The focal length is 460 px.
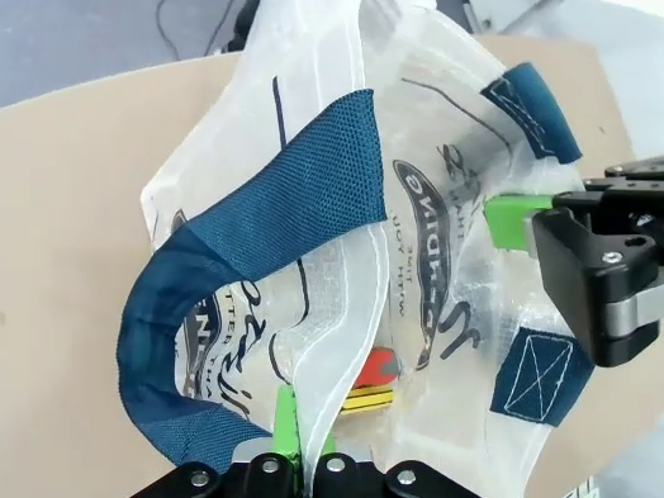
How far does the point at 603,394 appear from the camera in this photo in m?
0.520

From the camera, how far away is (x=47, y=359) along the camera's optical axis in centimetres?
33.7

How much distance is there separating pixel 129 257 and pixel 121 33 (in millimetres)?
1170

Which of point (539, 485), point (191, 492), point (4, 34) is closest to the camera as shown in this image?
point (191, 492)

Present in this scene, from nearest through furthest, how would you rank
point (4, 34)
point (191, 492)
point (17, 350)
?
point (191, 492) < point (17, 350) < point (4, 34)

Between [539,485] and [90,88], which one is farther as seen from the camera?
[539,485]

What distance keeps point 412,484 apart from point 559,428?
0.508 meters

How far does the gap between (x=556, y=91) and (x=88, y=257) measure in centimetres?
59.3

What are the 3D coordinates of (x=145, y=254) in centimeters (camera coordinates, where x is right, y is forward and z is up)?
(-16.2, 37.5, -0.2)

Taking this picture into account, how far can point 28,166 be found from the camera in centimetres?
35.0

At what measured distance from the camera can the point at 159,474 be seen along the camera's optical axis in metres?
0.352

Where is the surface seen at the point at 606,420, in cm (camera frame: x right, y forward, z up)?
(38.0, 51.9, -22.6)

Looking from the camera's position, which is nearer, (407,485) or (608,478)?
(407,485)

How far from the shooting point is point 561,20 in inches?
44.28

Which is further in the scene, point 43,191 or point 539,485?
point 539,485

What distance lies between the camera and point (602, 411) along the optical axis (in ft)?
1.699

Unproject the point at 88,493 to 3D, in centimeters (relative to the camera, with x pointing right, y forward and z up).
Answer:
(-22.1, 32.9, -21.6)

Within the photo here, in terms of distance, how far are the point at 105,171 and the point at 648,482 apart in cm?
166.5

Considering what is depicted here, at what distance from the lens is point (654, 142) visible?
96.9 centimetres

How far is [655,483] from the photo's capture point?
107.6cm

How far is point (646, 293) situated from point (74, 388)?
1.329 feet

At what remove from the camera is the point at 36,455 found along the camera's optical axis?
0.319m

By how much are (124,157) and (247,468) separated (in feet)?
1.152
